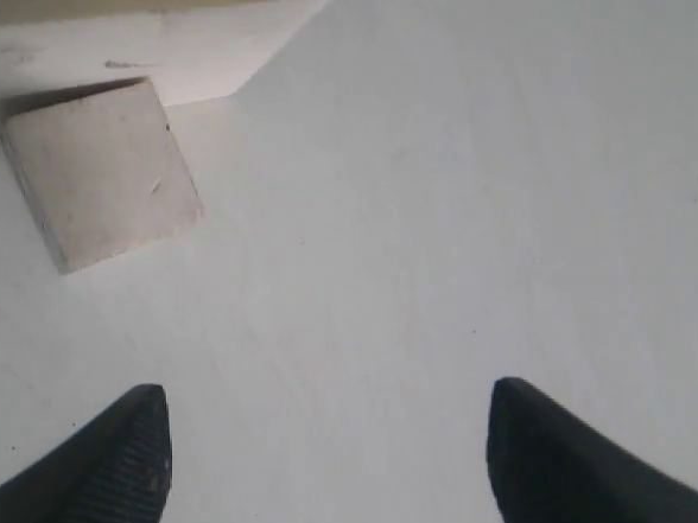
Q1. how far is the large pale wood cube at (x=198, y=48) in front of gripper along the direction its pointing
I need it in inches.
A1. About 2.3 inches.

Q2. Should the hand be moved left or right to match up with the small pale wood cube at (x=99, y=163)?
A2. Pretty sure it's left.

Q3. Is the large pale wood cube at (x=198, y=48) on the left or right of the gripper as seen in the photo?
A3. Hmm, left.

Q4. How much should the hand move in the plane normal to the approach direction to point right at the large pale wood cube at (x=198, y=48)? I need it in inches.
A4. Aligning the claw with the large pale wood cube at (x=198, y=48) in the tool frame takes 1.3 inches to the left and 2.8 inches up.

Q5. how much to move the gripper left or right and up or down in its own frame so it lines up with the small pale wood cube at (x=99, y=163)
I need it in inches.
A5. You'd move 2.3 inches to the left and 1.7 inches up.

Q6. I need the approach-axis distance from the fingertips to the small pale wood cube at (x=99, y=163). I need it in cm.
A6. 5.2 centimeters ahead.

